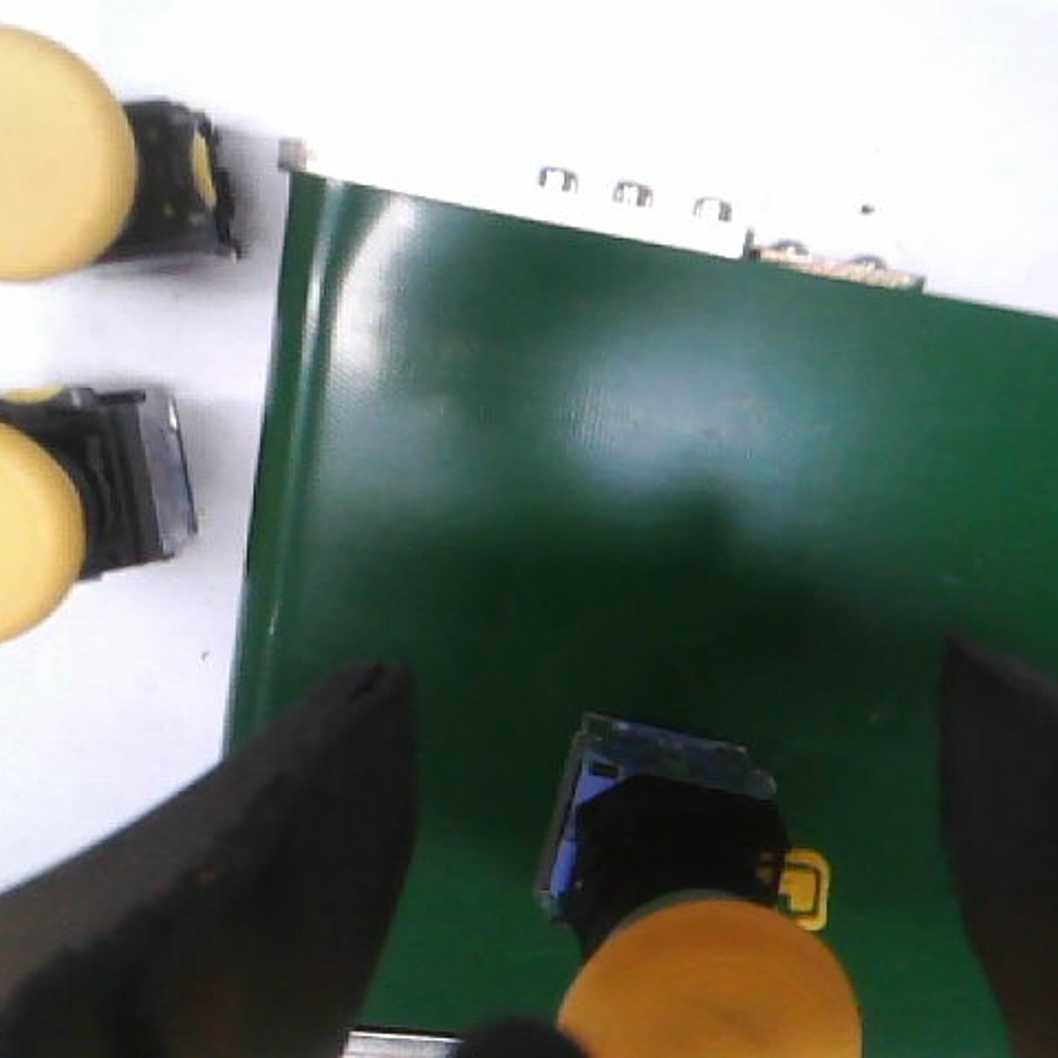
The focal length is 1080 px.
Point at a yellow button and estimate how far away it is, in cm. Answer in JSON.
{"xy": [23, 501], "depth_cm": 17.7}
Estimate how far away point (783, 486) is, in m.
0.20
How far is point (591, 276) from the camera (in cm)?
18.8
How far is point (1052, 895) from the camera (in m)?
0.10
